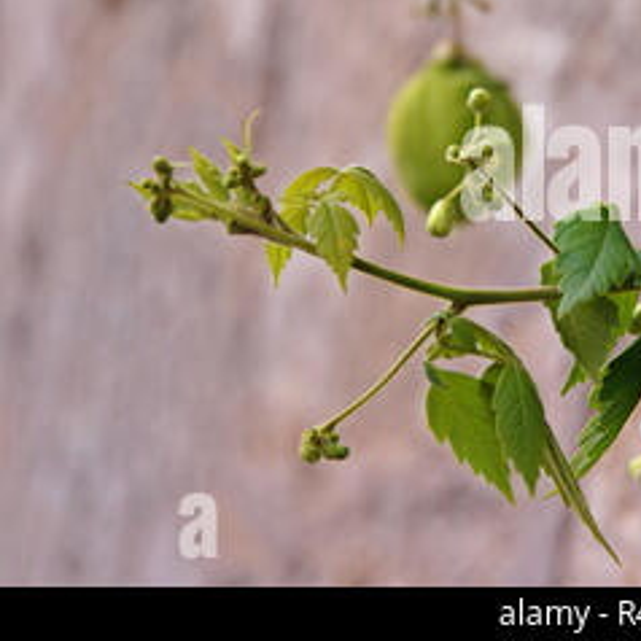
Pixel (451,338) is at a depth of 15.1 inches.
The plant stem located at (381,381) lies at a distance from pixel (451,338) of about 0.7 inches.
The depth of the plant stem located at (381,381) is 14.6 inches.
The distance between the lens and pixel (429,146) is 24.6 inches.
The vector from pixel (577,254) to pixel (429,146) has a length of 9.9 inches.
